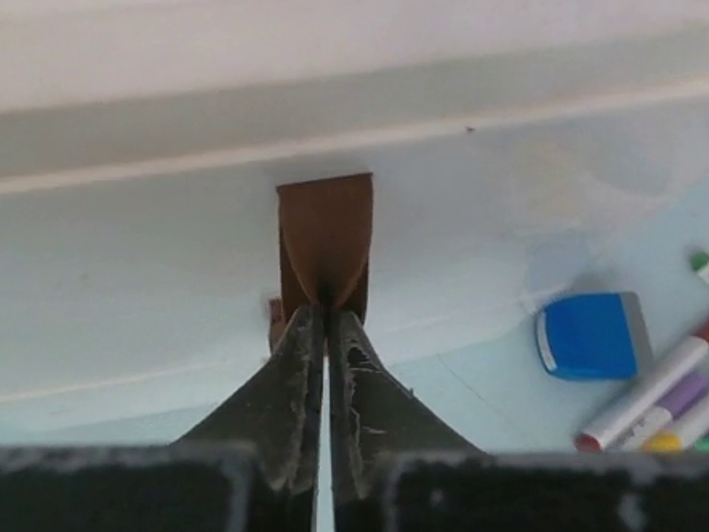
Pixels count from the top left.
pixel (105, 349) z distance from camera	22.9 centimetres
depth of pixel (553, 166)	17.2 centimetres
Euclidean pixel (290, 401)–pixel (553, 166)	10.6 centimetres
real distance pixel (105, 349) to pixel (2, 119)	13.5 centimetres
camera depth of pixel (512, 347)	36.3 centimetres
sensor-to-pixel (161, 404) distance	31.6 centimetres
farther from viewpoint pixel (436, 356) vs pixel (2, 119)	pixel (436, 356)
